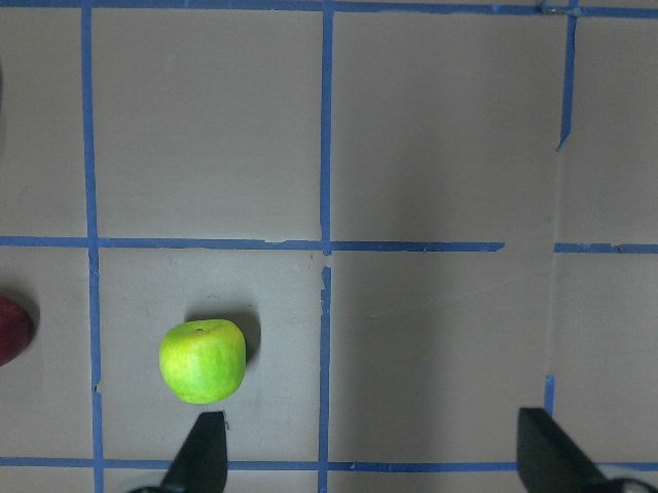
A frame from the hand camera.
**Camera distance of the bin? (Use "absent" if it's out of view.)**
absent

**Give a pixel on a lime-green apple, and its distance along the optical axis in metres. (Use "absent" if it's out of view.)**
(x=203, y=362), 0.434 meters

